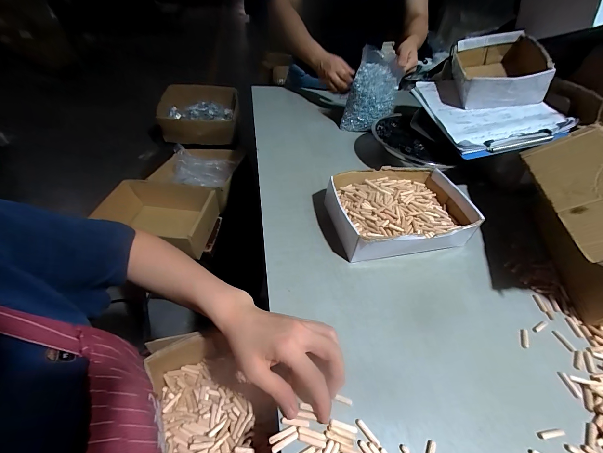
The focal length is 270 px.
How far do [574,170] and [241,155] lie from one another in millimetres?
916

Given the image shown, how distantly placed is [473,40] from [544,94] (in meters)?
0.248

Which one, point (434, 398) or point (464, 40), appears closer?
point (434, 398)

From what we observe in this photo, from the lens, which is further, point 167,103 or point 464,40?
point 167,103

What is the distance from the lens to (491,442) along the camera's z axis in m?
0.297

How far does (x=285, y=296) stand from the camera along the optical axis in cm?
39.1

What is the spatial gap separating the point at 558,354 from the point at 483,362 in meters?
0.113

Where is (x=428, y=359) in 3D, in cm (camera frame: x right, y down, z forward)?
(16.6, 17.3, 35.1)

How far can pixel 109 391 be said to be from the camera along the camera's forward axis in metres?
0.220

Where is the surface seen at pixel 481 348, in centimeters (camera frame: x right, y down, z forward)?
(24.3, 16.4, 36.1)

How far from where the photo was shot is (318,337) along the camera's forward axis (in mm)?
310

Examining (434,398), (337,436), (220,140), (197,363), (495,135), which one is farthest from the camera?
(220,140)

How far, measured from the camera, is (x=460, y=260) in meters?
0.466

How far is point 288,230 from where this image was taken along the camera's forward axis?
48.9 cm

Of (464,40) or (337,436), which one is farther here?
(464,40)

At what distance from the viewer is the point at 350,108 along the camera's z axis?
2.391 feet

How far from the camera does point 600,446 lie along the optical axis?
29.6 cm

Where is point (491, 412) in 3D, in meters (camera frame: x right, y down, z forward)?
(0.223, 0.218, 0.315)

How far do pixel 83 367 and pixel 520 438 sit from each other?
1.447ft

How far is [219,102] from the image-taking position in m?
1.136

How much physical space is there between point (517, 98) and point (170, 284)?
0.739 meters

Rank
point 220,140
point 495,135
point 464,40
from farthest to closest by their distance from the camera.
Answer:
point 220,140
point 464,40
point 495,135

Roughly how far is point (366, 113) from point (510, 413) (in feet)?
2.184
